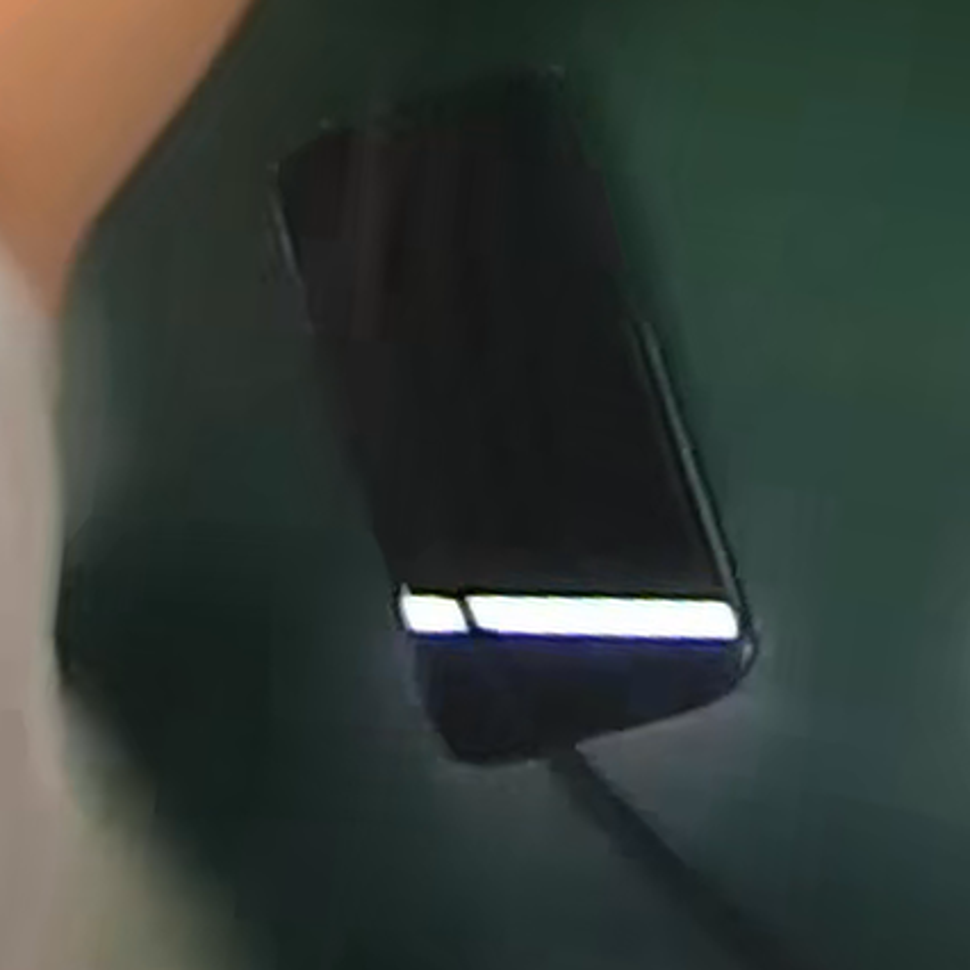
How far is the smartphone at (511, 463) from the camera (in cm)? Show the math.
Edges: (419, 100), (621, 731)
True size parallel to the image plane ≈ 15.9 cm
Size in pixels = sqrt((621 - 419)^2 + (731 - 100)^2) = 663 px
Focal length ≈ 1810 px
Distance from the camera = focal length * true size / size in pixels = 1810 * 15.9 / 663 = 43.4 cm
